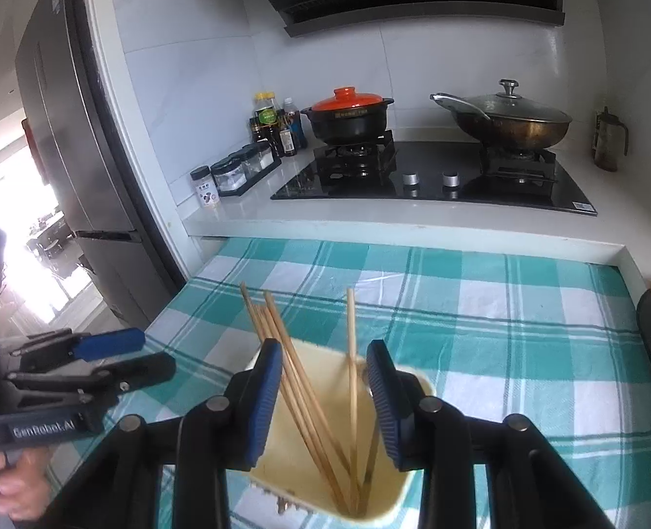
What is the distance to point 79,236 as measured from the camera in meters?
1.138

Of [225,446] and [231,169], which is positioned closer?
[225,446]

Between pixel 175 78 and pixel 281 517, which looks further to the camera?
pixel 175 78

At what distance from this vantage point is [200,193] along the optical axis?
74.9cm

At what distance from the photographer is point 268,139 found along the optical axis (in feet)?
3.237

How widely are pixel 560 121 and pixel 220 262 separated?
32.71 inches

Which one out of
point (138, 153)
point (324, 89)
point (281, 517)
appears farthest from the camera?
point (324, 89)

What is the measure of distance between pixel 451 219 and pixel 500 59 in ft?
2.194

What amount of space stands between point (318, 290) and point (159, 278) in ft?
2.236

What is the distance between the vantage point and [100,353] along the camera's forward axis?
0.164 meters

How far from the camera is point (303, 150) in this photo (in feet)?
3.477

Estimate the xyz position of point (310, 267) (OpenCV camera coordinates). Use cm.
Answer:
(-2.8, 0.6, 56.5)

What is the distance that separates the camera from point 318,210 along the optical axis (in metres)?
0.628

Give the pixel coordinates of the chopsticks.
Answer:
(294, 379)

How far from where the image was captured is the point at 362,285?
49.9cm

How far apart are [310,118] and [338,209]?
0.311 metres

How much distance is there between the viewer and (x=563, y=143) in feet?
2.332

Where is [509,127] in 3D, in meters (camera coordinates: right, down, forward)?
(0.377, -0.281, 0.482)
